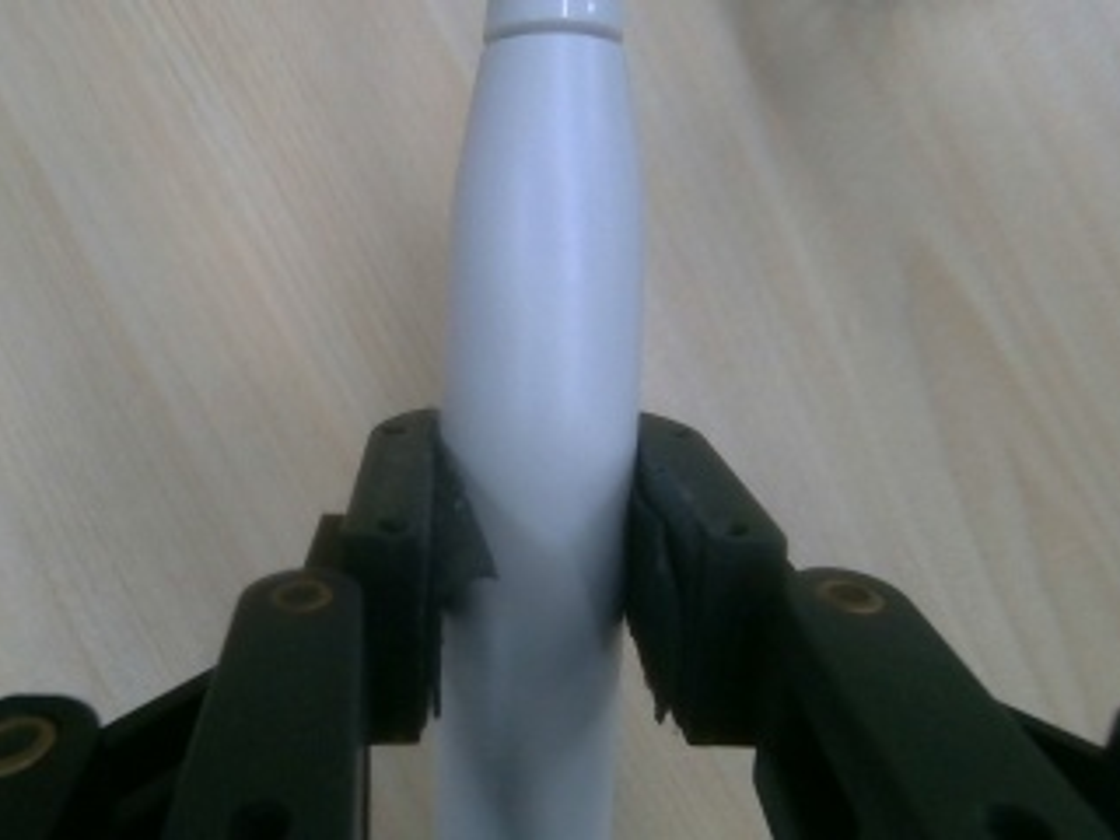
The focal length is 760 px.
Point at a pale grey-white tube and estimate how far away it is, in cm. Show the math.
Position in the image: (547, 204)
Edges: (442, 417), (634, 422)
Apparent size = √((634 - 442)² + (422 - 417)²) = 192 px
True size ≈ 2.2 cm
Depth = focal length · true size / apparent size = 760 · 2.2 / 192 = 8.7 cm
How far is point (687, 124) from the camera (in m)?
0.150
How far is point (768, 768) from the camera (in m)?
0.071
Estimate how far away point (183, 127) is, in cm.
14.4
